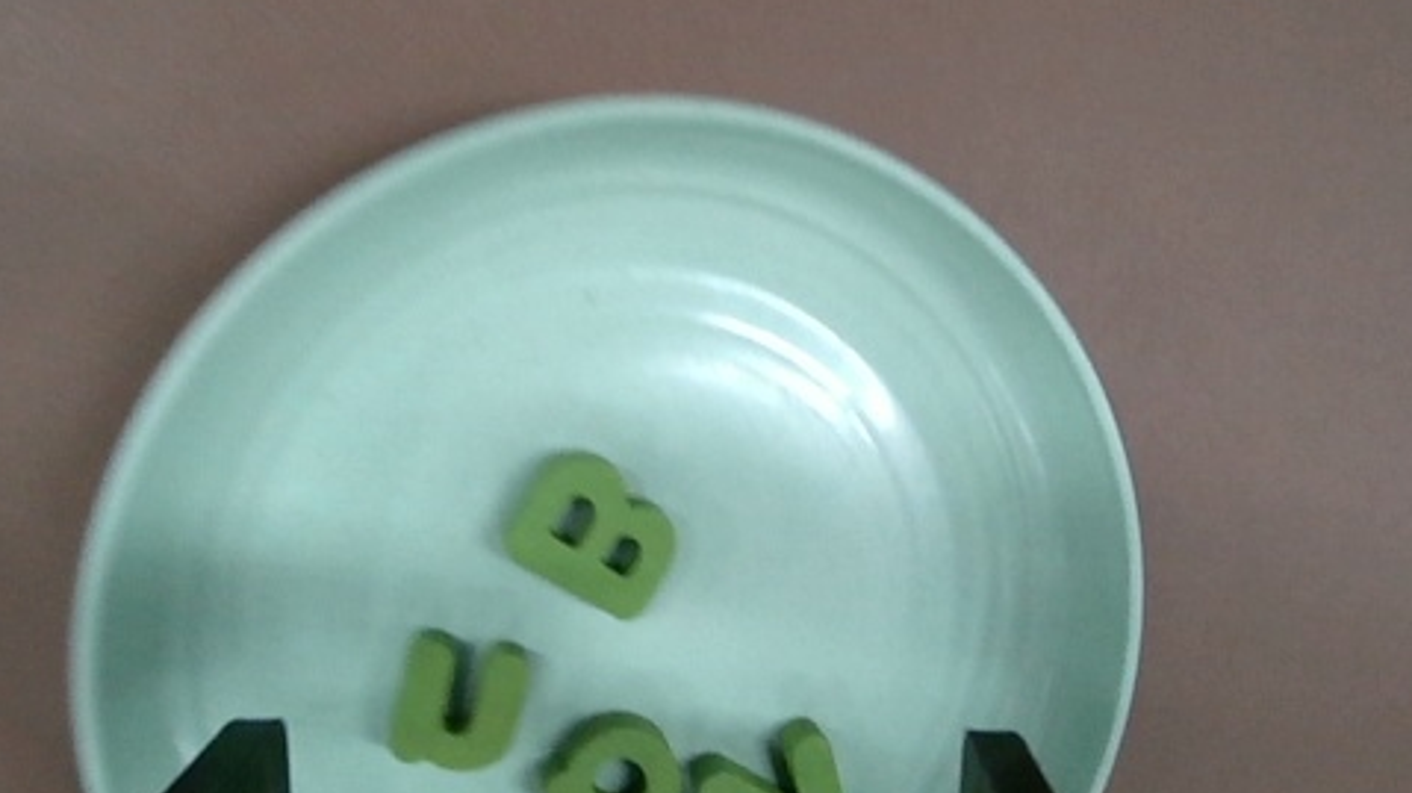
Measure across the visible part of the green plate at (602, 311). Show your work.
Real size ≈ 19.4 cm
Edge pixels: (84, 571), (1136, 571)
Size in pixels = 1136 - 84 = 1052 px
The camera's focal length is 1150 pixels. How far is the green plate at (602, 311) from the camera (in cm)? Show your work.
Distance = focal length * real size / size in pixels = 1150 * 19.4 / 1052 = 21.2 cm
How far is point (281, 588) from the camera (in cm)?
20.9
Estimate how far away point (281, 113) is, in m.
0.209
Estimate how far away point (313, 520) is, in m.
0.210
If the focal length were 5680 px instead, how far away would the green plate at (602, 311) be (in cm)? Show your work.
Distance = focal length * real size / size in pixels = 5680 * 19.4 / 1052 = 104.7 cm
